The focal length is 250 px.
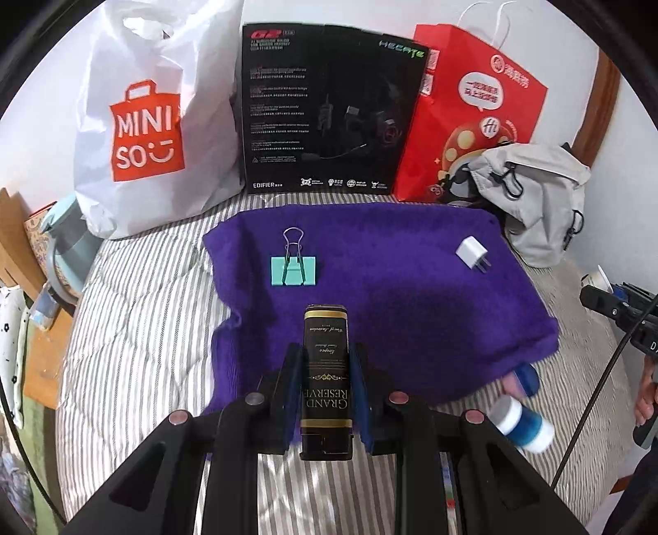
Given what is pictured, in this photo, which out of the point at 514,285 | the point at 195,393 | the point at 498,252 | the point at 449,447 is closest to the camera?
the point at 449,447

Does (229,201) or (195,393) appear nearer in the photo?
(195,393)

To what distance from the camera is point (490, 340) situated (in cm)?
22.1

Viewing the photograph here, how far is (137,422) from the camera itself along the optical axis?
0.147 m

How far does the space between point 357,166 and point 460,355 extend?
0.864 feet

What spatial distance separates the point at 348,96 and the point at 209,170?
182 millimetres

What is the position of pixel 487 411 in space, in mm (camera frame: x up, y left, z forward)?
(-120, -154, 181)

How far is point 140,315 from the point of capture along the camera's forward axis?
0.675ft

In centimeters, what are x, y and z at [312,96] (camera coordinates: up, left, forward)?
(21.3, 1.5, 22.6)

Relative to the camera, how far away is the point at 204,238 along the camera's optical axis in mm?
235

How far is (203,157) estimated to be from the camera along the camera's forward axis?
0.225 m

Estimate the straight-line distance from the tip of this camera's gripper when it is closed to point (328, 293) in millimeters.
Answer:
110

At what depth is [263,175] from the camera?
305 millimetres

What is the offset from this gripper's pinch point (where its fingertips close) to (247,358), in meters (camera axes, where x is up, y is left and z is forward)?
(-0.018, 0.056, 0.040)

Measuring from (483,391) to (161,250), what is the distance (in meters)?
0.386

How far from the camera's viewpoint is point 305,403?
0.338ft

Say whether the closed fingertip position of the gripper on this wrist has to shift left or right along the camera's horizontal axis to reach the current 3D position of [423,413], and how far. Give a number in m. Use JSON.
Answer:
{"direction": "right", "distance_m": 0.030}

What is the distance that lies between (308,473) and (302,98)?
358mm

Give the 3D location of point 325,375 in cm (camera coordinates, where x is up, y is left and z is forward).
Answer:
(-4.2, 0.0, 11.1)

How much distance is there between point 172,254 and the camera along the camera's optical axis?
0.838 ft

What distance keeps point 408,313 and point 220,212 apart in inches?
10.19

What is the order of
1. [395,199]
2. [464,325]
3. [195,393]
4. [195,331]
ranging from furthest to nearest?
[395,199], [464,325], [195,331], [195,393]

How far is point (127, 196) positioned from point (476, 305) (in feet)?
1.346

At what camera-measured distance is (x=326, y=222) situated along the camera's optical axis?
26.9cm

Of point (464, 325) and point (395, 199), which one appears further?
point (395, 199)

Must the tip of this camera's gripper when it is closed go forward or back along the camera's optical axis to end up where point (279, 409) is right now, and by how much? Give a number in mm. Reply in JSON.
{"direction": "back", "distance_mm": 57}

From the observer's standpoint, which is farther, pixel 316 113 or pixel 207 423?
pixel 316 113
